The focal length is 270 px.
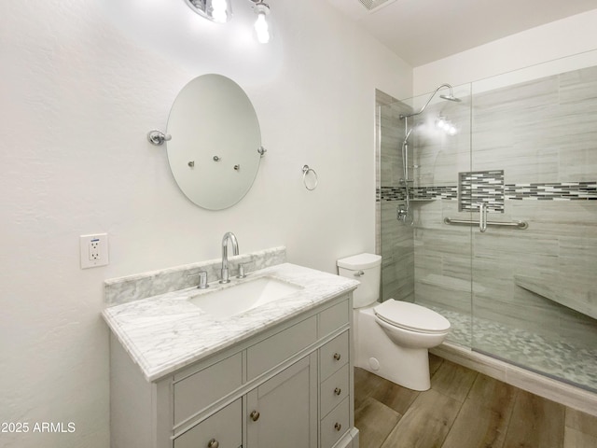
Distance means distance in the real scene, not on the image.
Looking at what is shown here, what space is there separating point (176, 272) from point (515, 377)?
7.33 ft

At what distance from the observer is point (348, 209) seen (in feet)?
6.97

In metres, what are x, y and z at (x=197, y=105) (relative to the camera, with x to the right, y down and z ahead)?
(-0.45, -0.53, 1.23)

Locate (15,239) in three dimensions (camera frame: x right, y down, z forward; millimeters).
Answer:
(-866, 47, 838)

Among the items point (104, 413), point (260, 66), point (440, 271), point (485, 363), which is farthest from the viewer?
point (440, 271)

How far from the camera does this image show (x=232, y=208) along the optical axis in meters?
1.40

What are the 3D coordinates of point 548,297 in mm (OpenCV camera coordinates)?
(1976, 580, 2172)

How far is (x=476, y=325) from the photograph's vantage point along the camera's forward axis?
2365 mm

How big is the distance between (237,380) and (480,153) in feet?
8.62

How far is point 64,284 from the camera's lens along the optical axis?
36.3 inches

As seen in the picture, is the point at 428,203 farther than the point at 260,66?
Yes

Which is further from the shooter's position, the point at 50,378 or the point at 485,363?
the point at 485,363

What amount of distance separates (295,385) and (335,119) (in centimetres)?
168

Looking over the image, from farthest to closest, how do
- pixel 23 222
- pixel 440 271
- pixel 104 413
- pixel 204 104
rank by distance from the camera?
pixel 440 271
pixel 204 104
pixel 104 413
pixel 23 222

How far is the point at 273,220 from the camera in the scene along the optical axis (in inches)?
62.3

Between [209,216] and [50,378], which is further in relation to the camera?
[209,216]

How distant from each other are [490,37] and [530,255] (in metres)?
1.89

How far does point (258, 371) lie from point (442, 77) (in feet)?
10.2

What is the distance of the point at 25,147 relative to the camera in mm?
847

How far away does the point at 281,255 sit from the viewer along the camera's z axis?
159 centimetres

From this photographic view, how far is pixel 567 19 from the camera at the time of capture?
2.13 metres

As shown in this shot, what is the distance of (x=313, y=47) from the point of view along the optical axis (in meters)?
1.79

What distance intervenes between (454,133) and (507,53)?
0.79 metres
